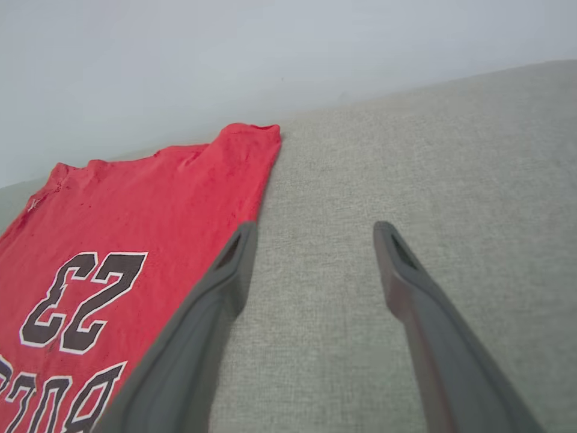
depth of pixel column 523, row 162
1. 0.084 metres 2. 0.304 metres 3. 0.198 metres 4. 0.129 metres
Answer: 3.
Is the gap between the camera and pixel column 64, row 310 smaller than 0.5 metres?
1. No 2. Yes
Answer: 2.
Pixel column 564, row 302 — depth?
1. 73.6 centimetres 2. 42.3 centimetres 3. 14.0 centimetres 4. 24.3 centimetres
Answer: 3.
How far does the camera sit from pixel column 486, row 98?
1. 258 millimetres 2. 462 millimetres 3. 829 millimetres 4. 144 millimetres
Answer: 1.
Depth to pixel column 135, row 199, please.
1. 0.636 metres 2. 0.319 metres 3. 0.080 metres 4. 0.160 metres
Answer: 2.
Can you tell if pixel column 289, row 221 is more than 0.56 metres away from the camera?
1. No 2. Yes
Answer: 1.
